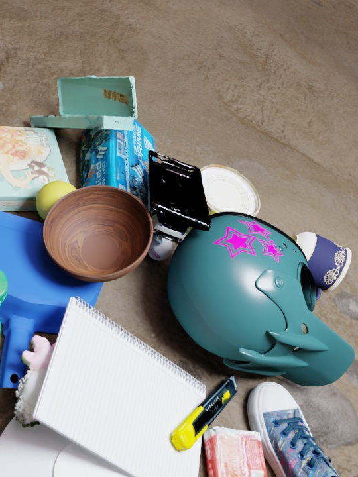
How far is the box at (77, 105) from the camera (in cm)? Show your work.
Edges: (30, 117), (137, 118)
Physical span parallel to the image plane: about 17.2 cm
Span in the image = sqrt((137 - 30)^2 + (118 - 117)^2) = 107 px
Focal length: about 610 px
Depth = focal length * physical span / span in the image = 610 * 17.2 / 107 = 98.1 cm
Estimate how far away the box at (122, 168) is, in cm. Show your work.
Edges: (136, 120), (136, 197)
Physical span parallel to the image plane: about 12.6 cm
Span in the image = 197 - 120 = 77 px
Depth = focal length * physical span / span in the image = 610 * 12.6 / 77 = 99.8 cm
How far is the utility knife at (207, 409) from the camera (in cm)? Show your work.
Edges: (236, 384), (174, 447)
Physical span parallel to the image plane: about 11.9 cm
Span in the image = sqrt((236 - 174)^2 + (447 - 384)^2) = 88 px
Depth = focal length * physical span / span in the image = 610 * 11.9 / 88 = 82.5 cm
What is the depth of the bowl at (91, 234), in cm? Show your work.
Edges: (42, 232), (153, 232)
Physical span parallel to the image plane: about 15.2 cm
Span in the image = 153 - 42 = 111 px
Depth = focal length * physical span / span in the image = 610 * 15.2 / 111 = 83.5 cm
